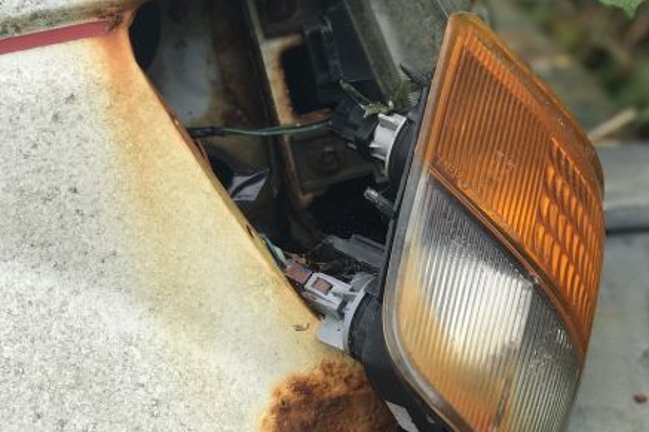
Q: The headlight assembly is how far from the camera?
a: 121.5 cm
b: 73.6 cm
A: b
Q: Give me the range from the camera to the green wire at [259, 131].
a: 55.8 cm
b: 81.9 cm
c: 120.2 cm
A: b
